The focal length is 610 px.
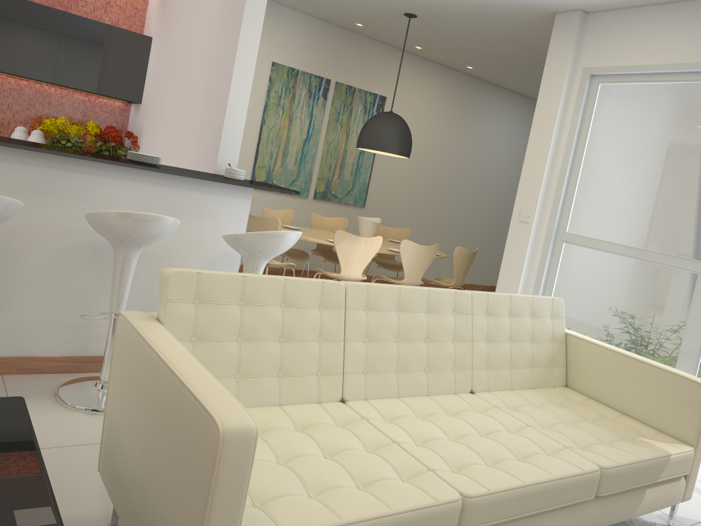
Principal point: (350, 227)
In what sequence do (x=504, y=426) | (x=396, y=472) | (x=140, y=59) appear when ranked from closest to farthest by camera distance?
(x=396, y=472)
(x=504, y=426)
(x=140, y=59)

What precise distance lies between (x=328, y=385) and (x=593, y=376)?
1.65 m

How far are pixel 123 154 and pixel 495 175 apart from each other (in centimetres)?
579

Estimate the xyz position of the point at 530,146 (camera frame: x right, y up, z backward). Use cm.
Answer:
(164, 73, -553)

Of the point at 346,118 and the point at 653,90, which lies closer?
the point at 653,90

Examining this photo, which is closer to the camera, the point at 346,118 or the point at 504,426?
the point at 504,426

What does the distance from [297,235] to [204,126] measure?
1.62 m

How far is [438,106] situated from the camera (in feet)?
28.4

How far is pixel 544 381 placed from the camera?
3321 millimetres

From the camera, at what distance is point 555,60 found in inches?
213

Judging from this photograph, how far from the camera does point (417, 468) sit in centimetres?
207

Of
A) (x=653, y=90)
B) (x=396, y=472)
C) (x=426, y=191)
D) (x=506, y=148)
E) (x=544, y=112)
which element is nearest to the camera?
(x=396, y=472)

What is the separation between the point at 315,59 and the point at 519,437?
579cm

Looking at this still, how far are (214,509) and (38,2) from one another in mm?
5690

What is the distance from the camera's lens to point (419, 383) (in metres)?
2.79

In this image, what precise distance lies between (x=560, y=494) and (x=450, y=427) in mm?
474

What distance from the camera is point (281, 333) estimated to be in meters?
2.39

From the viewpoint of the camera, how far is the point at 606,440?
9.00ft

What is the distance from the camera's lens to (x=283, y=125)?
23.9ft

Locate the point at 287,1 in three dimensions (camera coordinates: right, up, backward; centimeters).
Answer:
(-72, 256, -689)

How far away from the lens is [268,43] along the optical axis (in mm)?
7029

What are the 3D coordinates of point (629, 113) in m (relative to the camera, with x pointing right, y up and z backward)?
(2.28, 0.93, -4.96)

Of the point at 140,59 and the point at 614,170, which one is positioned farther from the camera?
the point at 140,59
